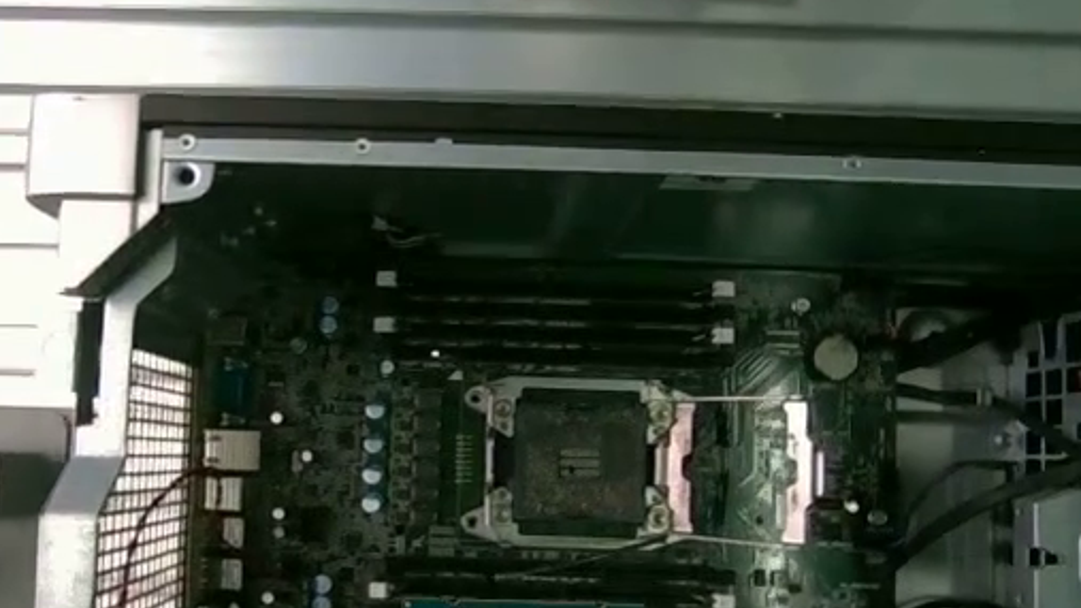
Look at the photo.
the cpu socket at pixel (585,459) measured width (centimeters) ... 8.8
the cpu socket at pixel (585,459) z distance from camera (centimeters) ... 37.8
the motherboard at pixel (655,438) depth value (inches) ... 14.8
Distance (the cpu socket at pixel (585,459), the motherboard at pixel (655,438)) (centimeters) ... 3.3
